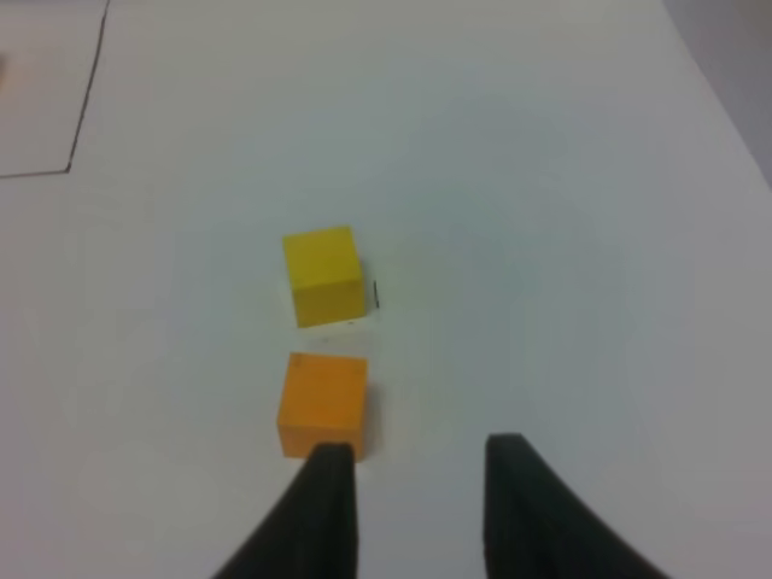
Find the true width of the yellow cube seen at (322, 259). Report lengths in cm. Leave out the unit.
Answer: 4.0
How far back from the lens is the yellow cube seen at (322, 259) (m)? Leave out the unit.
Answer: 0.416
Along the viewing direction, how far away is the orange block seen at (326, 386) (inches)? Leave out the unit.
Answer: 14.5
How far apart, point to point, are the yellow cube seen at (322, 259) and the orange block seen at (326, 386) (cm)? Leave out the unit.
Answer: 8.1
